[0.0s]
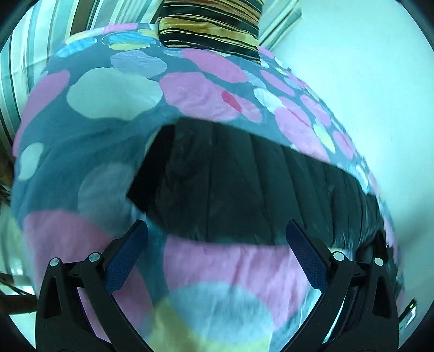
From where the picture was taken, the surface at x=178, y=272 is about 3.7 inches away.
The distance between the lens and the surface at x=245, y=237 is 4.4 inches.
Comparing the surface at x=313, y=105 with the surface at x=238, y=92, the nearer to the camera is the surface at x=238, y=92.
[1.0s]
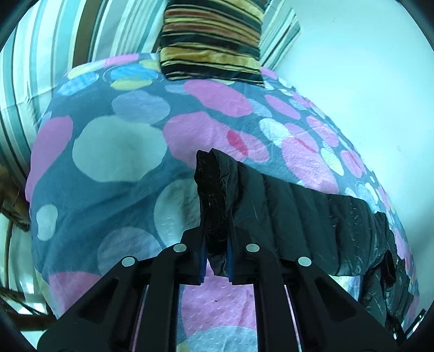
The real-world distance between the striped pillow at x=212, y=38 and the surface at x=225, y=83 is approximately 5.7 inches.
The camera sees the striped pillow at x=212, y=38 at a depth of 13.6 inches.
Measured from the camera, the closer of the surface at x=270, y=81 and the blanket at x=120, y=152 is the blanket at x=120, y=152.
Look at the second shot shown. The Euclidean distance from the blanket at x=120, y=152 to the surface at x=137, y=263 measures 5.0 inches.
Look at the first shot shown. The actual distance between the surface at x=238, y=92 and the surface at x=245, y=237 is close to 10.0 inches.
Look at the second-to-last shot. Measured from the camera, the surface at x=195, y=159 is 4.8 inches away.
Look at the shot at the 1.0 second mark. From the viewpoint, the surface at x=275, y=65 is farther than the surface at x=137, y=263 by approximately 27.1 inches.
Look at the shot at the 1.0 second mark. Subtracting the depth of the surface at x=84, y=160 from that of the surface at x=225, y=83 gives 11.7 inches.
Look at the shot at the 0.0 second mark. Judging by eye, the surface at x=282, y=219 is 5.2 inches from the camera.
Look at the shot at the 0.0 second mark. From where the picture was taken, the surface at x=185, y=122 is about 5.4 inches away.
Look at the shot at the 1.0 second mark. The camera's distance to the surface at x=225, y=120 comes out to 11.2 inches.
